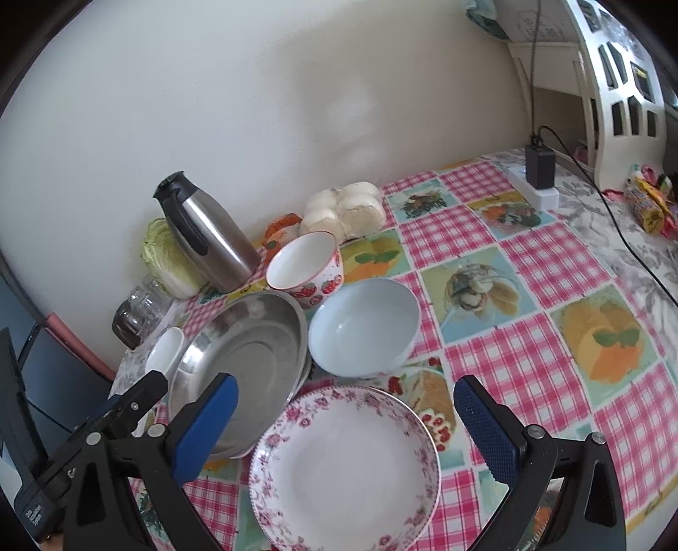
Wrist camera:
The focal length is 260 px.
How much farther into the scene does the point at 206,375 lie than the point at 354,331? 5.0 cm
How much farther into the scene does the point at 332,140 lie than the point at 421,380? 26.7 cm
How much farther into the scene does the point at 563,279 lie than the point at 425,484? 6.9 cm
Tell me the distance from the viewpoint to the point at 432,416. 21.2 cm
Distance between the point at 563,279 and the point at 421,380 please 21.3 cm
